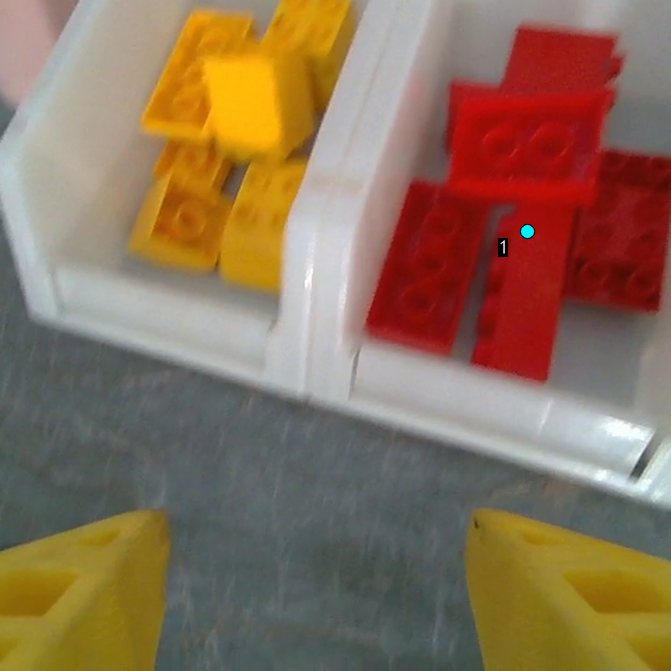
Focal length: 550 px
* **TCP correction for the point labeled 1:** Right 7.3 centimeters / up 2.1 centimeters.
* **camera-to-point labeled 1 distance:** 19.0 centimeters.
